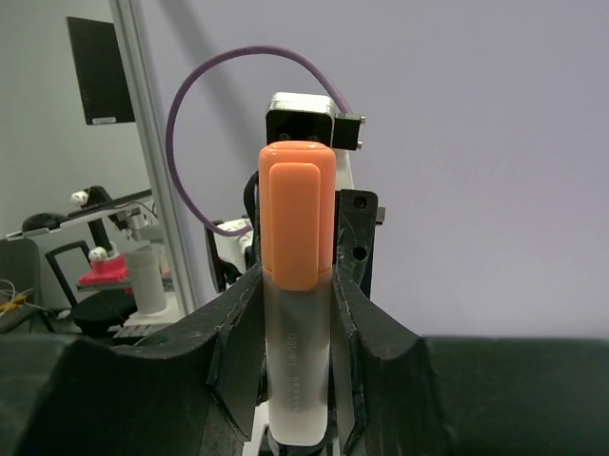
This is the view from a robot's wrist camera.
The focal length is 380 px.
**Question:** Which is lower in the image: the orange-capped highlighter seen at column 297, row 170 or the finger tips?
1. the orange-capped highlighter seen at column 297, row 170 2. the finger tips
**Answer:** 2.

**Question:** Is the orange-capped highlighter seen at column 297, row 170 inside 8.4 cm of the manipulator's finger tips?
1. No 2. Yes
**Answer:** 2.

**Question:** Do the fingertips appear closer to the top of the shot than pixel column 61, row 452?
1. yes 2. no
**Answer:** 1.

